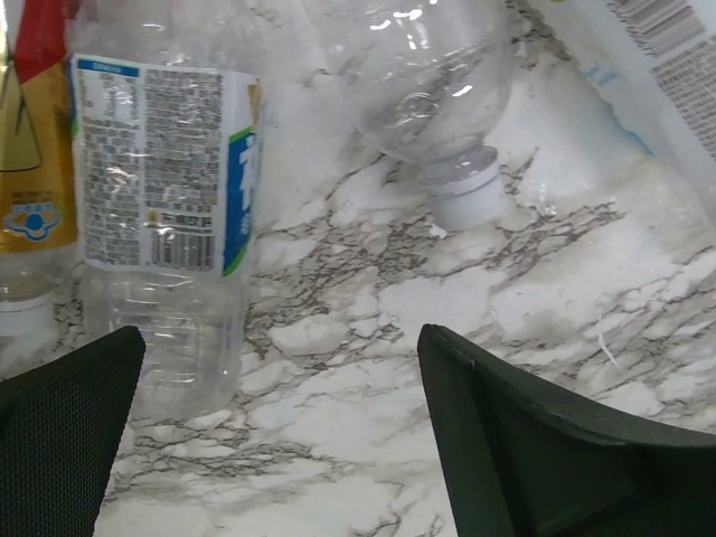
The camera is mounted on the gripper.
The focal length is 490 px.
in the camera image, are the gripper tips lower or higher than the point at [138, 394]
Higher.
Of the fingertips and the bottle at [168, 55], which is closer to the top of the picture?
The bottle at [168, 55].
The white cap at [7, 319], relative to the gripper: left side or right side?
left
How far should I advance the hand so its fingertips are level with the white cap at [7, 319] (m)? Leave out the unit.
0.031
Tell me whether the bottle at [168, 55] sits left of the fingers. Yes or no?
Yes.
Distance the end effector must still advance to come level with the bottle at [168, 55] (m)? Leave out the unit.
0.065
